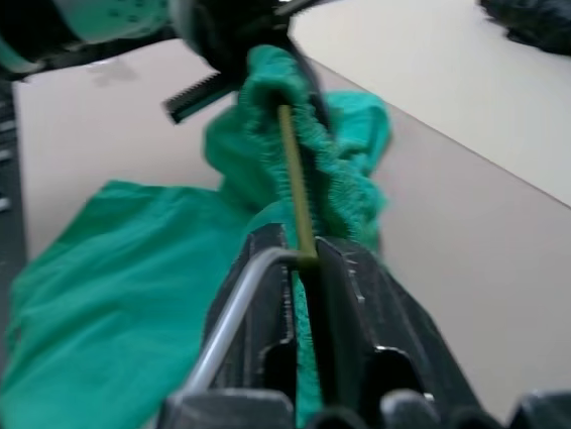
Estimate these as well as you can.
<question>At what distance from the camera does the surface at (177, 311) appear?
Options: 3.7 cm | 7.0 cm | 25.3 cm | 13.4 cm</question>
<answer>25.3 cm</answer>
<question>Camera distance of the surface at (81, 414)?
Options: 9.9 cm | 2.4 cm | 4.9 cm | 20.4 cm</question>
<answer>20.4 cm</answer>
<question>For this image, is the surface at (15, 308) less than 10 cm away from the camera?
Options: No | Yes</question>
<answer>No</answer>
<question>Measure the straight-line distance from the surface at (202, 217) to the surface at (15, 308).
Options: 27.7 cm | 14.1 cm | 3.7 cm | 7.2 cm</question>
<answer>14.1 cm</answer>
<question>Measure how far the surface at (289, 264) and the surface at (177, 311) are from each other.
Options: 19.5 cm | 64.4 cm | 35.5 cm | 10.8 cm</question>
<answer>19.5 cm</answer>
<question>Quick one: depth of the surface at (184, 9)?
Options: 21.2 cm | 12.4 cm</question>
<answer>21.2 cm</answer>
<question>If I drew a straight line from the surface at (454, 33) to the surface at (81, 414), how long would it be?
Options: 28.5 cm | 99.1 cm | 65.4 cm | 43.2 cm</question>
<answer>65.4 cm</answer>
